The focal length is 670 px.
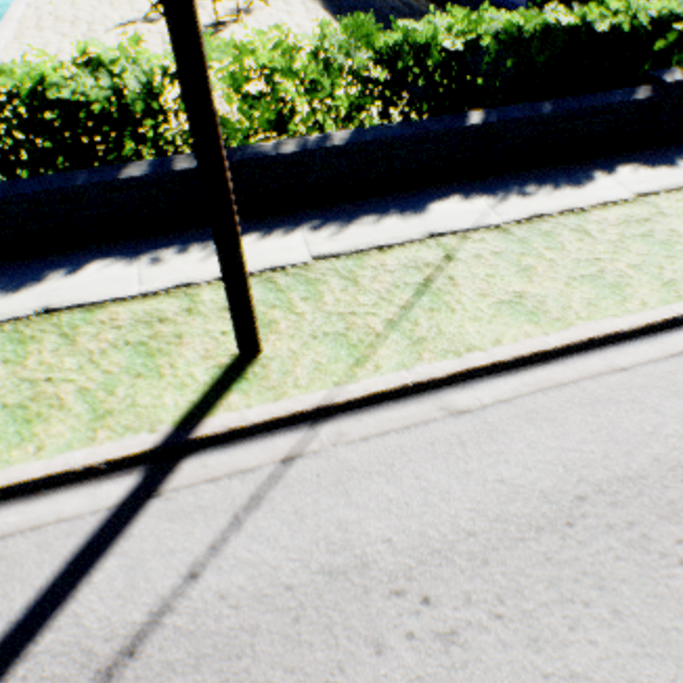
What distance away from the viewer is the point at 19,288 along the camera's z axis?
7.19 metres

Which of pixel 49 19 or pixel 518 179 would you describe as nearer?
pixel 518 179

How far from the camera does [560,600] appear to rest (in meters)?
4.19

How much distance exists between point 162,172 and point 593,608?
6052mm

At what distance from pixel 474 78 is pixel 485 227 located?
2438 mm

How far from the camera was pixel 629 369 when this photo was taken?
566 cm

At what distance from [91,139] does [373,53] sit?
11.6ft

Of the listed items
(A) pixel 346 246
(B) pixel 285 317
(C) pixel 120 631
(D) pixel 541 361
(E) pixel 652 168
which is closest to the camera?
(C) pixel 120 631

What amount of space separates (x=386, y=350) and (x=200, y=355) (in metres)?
1.65

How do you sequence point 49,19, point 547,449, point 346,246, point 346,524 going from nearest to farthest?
1. point 346,524
2. point 547,449
3. point 346,246
4. point 49,19

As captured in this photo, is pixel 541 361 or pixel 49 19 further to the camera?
pixel 49 19

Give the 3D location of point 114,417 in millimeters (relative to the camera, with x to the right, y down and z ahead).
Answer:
(-1775, 579, 5627)

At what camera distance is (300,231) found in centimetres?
765

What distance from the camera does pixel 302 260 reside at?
7186 mm

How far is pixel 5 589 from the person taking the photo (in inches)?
185

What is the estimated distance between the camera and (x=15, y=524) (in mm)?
5079

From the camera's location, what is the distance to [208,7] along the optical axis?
16.5m

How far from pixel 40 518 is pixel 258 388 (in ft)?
5.83

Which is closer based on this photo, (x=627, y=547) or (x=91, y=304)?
(x=627, y=547)

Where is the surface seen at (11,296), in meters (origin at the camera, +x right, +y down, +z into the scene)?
(-3.26, -0.49, 7.09)

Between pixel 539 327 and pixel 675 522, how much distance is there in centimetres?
209

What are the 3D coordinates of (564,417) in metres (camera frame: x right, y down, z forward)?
(1.82, 0.60, 5.32)

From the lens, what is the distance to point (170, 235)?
7.79m
